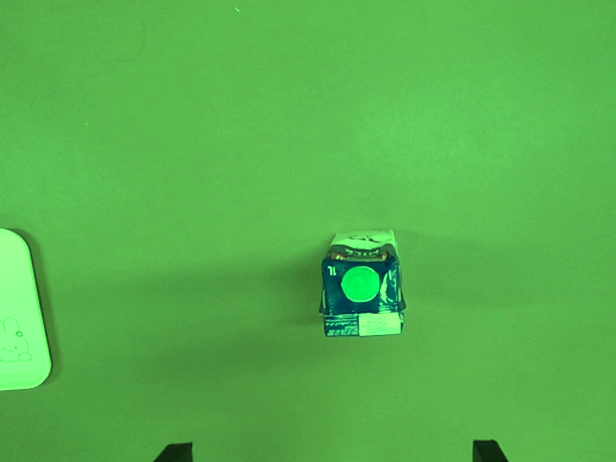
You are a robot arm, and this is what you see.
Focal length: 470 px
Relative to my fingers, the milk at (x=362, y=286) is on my right.
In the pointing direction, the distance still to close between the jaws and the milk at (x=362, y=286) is 0.267m.
